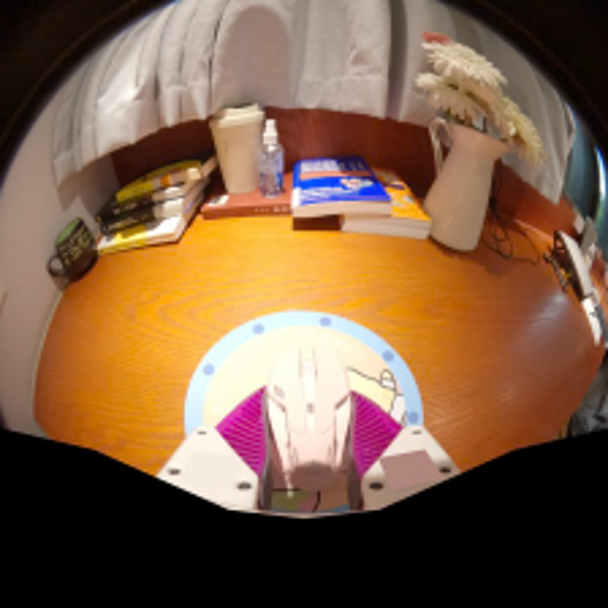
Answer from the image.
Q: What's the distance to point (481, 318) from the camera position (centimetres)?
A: 25.2 cm
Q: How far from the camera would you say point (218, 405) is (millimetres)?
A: 188 mm
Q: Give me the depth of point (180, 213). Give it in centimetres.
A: 33.1 cm
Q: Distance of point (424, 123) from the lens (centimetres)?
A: 28.0 cm
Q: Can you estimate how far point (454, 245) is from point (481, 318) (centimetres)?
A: 13.9 cm
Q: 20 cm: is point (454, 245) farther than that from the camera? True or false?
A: true
